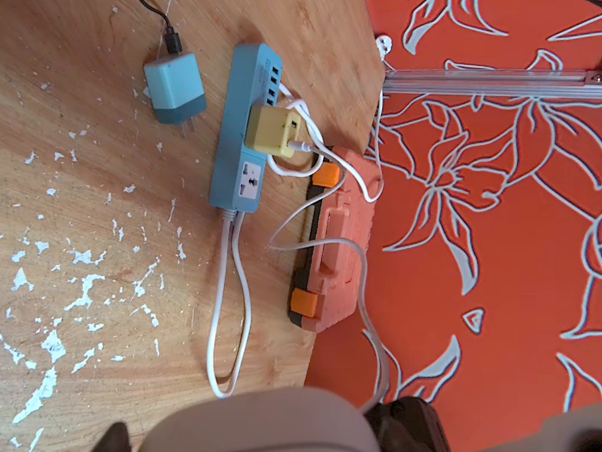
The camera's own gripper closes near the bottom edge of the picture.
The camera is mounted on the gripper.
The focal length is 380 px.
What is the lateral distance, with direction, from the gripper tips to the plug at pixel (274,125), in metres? right 0.021m
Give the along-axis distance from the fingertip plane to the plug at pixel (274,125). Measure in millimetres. 301mm
